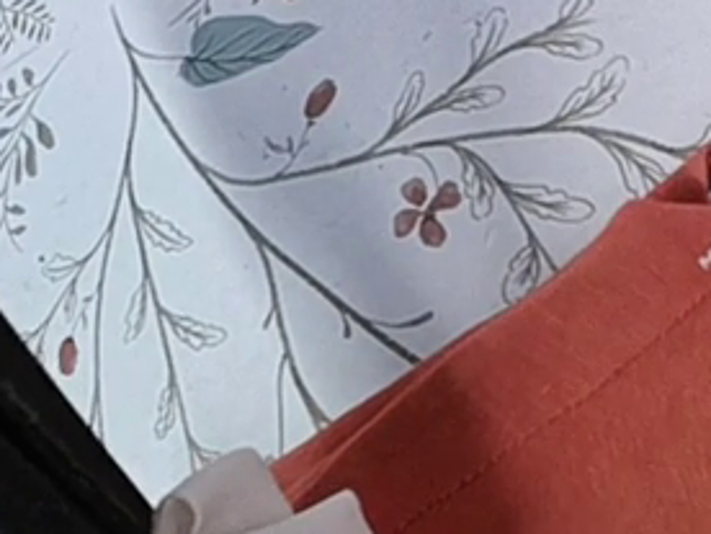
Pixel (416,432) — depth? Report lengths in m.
Around 0.118m.
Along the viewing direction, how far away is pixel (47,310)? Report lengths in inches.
Around 7.0in.
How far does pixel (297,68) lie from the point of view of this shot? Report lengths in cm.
Around 16.5cm.
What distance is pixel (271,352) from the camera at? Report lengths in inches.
Around 5.8in.
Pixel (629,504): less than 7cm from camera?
No.
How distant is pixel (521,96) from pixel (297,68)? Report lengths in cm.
Around 4.7cm.
